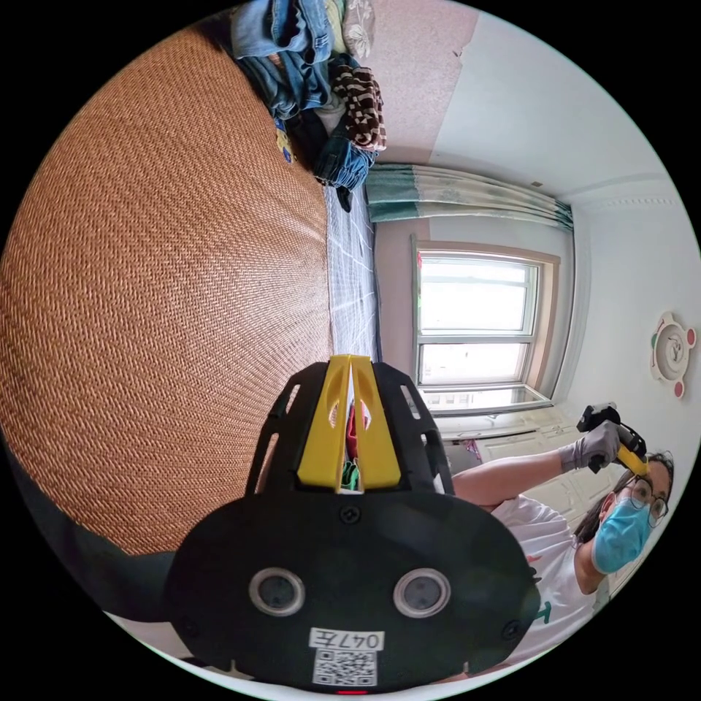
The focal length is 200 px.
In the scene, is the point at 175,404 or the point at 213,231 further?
the point at 213,231

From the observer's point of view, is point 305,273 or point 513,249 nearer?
point 305,273

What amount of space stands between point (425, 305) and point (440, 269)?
0.794 metres

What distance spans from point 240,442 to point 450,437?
3.623 metres

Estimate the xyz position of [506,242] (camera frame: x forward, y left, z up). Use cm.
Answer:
(290.8, -294.3, 215.2)

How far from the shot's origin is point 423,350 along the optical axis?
435.0 cm

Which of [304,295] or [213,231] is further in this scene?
[304,295]

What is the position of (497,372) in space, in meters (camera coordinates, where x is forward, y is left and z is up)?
(4.327, -3.593, -0.405)

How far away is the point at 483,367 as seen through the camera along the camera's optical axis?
433.6 centimetres

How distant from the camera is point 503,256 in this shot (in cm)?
307.2

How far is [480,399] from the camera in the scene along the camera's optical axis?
13.109 feet

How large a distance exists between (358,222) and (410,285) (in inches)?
82.34

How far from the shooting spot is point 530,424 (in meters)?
2.976

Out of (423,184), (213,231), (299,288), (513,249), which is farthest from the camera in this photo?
(513,249)

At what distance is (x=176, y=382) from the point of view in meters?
0.207

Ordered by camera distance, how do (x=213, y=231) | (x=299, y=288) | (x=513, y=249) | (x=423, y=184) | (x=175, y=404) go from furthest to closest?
(x=513, y=249) → (x=423, y=184) → (x=299, y=288) → (x=213, y=231) → (x=175, y=404)

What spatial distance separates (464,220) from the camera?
2.893 metres

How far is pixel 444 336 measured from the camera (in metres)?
4.080

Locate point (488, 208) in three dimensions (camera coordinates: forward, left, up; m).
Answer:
(2.443, -2.282, 2.456)

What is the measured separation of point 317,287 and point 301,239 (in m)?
0.211

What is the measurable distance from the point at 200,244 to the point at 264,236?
0.201m

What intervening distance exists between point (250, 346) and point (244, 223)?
0.808 ft

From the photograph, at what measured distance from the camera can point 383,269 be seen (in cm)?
358.2
